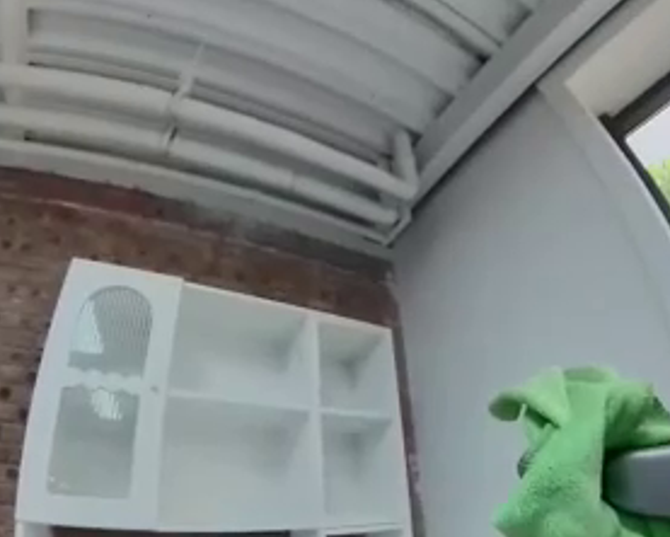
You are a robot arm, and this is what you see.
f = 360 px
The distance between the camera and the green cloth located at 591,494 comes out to 0.1 m.
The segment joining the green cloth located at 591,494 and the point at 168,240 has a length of 1.6 m.
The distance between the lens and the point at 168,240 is 1.4 m.
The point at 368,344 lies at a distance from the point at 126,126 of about 1.2 m.
